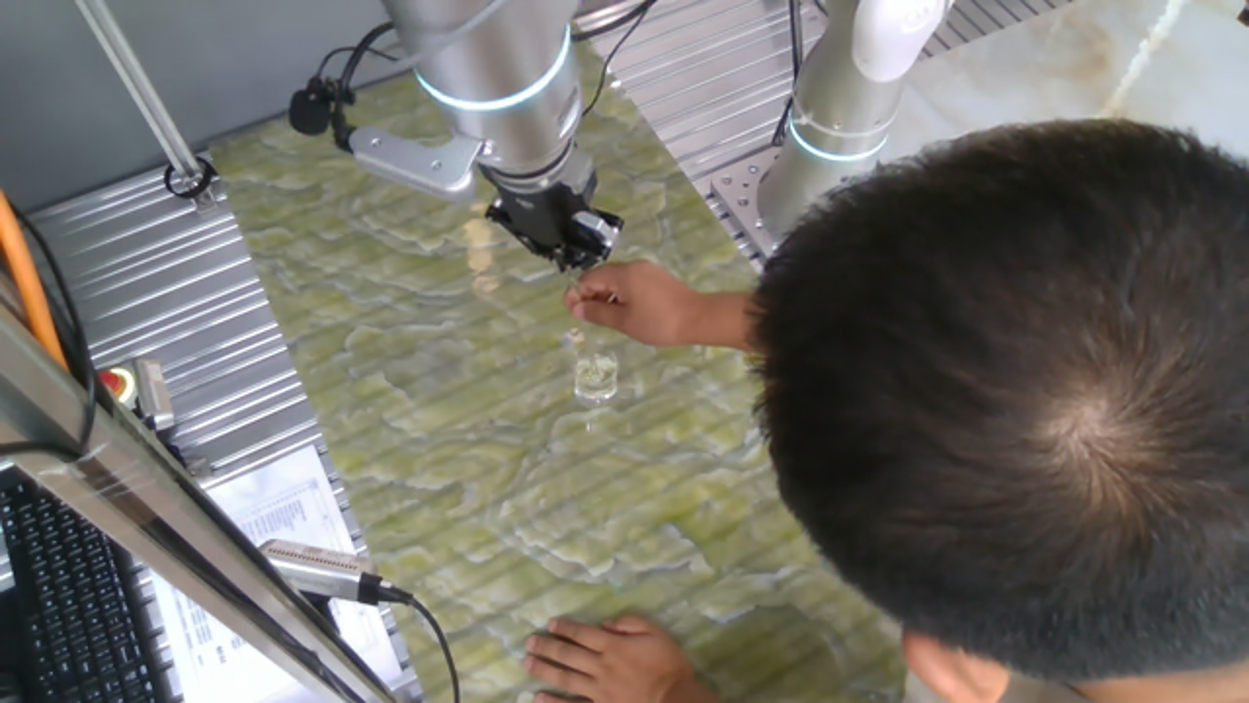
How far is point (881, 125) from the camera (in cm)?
108.3
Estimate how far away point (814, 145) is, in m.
1.112
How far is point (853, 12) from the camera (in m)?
0.928
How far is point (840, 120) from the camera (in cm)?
106.1
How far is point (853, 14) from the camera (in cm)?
92.9
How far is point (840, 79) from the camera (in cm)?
101.6
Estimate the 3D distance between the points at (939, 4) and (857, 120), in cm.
15.9
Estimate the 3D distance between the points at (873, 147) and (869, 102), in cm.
9.0
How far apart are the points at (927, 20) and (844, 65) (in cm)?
9.6
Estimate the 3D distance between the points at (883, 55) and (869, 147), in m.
0.156
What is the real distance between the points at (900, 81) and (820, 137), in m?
0.113
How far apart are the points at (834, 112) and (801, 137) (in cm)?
7.4
